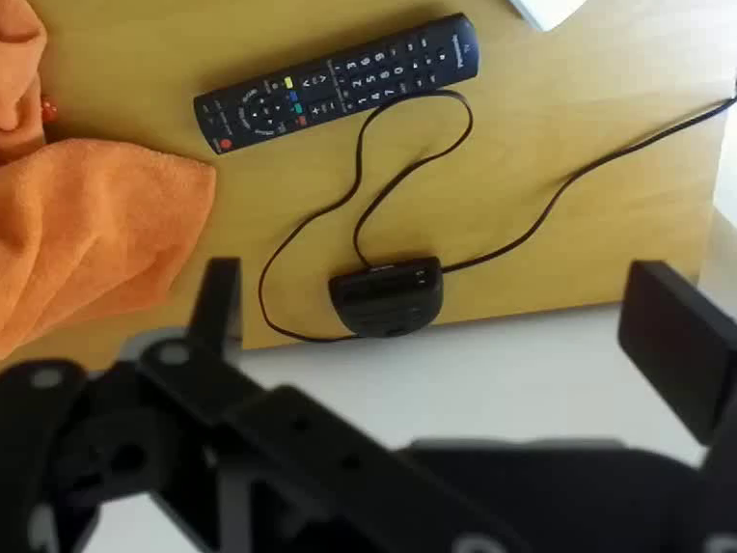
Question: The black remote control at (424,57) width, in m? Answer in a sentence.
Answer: Side to side, the width of the black remote control at (424,57) is about 0.047m.

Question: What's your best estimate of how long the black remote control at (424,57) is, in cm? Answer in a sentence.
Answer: From one end to the other, the black remote control at (424,57) is roughly 21.1cm.

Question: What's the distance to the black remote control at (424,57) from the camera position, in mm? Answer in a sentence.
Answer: Relative to the camera, the black remote control at (424,57) sits at a depth of 510mm.

